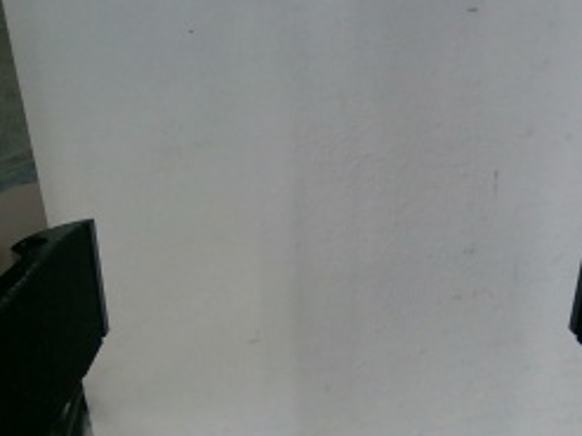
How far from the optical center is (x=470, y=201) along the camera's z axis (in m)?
0.273

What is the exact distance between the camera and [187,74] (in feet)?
0.806

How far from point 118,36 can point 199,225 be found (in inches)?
3.92

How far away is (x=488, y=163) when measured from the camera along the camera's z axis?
26.9cm

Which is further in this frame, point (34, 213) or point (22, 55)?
point (34, 213)

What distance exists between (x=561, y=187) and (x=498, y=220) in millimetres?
38

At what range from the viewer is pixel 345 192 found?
0.267 metres

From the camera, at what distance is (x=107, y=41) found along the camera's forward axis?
23.9 cm

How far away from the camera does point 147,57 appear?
0.795 ft

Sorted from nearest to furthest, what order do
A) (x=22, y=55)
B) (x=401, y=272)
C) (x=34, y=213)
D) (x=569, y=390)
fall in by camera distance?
(x=22, y=55)
(x=401, y=272)
(x=569, y=390)
(x=34, y=213)

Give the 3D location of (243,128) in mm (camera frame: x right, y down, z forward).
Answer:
(-24, -45, 254)

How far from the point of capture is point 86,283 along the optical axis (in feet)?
0.304

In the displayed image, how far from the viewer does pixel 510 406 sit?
1.012 ft

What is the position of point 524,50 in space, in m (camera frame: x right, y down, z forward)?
(0.117, -0.084, 0.255)

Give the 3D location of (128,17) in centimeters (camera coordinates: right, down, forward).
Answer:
(-7.7, -9.4, 23.7)

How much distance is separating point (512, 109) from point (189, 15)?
168mm

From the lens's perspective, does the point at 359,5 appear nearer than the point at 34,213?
Yes

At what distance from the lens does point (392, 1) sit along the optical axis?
244 millimetres

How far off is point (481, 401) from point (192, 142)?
0.736 ft

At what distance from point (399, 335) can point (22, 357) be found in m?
0.245

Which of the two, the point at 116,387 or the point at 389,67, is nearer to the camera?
the point at 389,67

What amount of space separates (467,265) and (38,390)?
0.247m

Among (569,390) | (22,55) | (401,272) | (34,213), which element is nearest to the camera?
(22,55)
